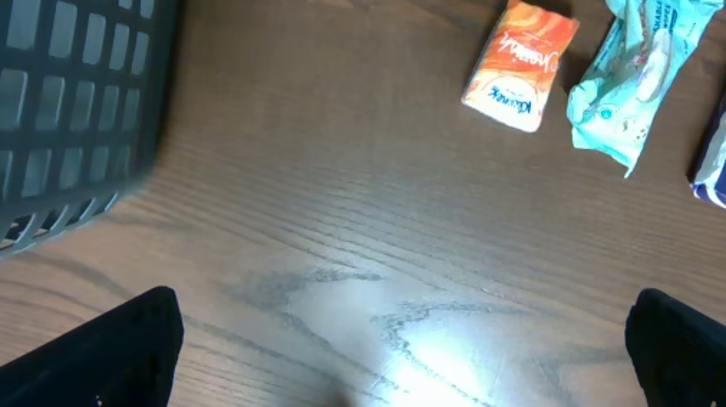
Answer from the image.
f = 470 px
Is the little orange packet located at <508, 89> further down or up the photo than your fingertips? up
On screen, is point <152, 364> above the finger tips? no
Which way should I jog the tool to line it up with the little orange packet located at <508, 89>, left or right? right
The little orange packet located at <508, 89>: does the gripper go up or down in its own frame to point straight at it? down
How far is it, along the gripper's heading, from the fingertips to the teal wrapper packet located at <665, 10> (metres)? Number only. 0.208
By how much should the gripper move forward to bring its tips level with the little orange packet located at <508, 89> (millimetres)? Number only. 203
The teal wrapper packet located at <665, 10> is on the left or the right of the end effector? right
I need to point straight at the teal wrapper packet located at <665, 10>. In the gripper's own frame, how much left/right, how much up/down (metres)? right: 0.154 / up: 0.026
